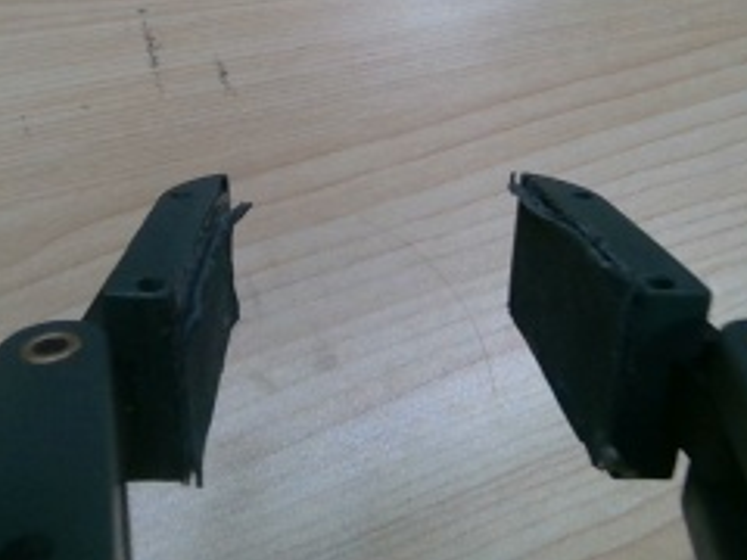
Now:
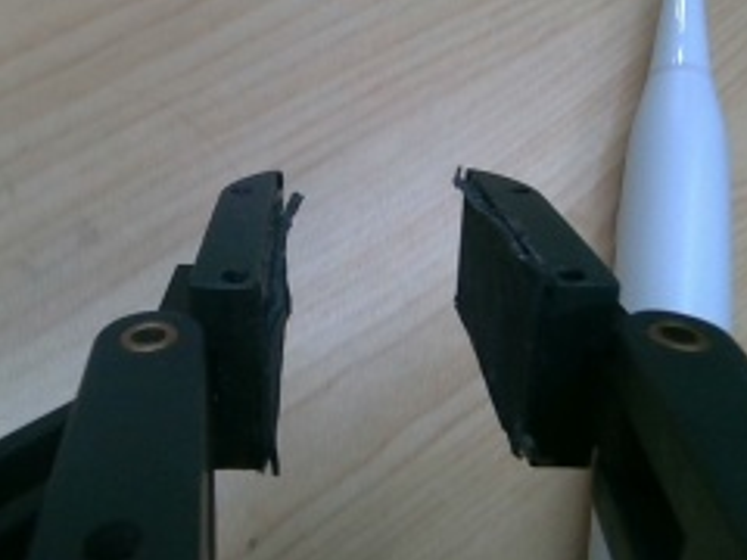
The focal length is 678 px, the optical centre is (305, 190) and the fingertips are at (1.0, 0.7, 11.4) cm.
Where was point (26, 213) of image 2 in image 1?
[268, 326]
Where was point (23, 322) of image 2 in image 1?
[257, 436]
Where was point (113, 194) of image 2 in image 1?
[352, 323]
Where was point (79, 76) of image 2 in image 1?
[328, 200]
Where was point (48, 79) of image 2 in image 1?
[299, 198]
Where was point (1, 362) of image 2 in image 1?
[233, 473]
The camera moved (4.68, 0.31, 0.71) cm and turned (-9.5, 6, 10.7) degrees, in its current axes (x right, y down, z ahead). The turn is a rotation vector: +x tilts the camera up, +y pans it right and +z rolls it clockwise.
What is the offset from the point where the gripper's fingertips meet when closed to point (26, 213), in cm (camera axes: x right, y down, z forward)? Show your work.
In image 1: (268, 326)
Lens distortion: small
Without the rotation = (268, 326) rotated by (9.5, -6, -10.7) degrees = (213, 224)
Shift in x = 213 - 26 = 187 px
Pixels from centre = 213 - 305 = -92 px
Depth = (focal length * move right - pixels from centre * move ahead) / shift = (678 * 4.68 - (-92) * 0.71) / 187 = (3173.04 - (-65.32)) / 187 = 3238.36 / 187 = 17.3 cm
Right of the camera = (x - centre x) * depth / focal length = (26 - 305) * 17.3 / 678 = -7.1 cm
Down from the camera = (y - centre y) * depth / focal length = (213 - 190) * 17.3 / 678 = 0.6 cm
From the fingertips = (right, down, depth) - fingertips = (-7.1, 0.6, 17.3) - (1.0, 0.7, 11.4) = (-8.1, -0.1, 5.9) cm
Between the fingers? no
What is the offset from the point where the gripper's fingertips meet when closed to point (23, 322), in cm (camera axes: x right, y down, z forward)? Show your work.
In image 1: (257, 436)
Lens distortion: small
Without the rotation = (257, 436) rotated by (9.5, -6, -10.7) degrees = (224, 328)
Shift in x = 224 - 23 = 201 px
Pixels from centre = 224 - 305 = -81 px
Depth = (focal length * move right - pixels from centre * move ahead) / shift = (678 * 4.68 - (-81) * 0.71) / 201 = (3173.04 - (-57.51)) / 201 = 3230.55 / 201 = 16.1 cm
Right of the camera = (x - centre x) * depth / focal length = (23 - 305) * 16.1 / 678 = -6.7 cm
Down from the camera = (y - centre y) * depth / focal length = (322 - 190) * 16.1 / 678 = 3.1 cm
From the fingertips = (right, down, depth) - fingertips = (-6.7, 3.1, 16.1) - (1.0, 0.7, 11.4) = (-7.7, 2.4, 4.7) cm
Between the fingers? no
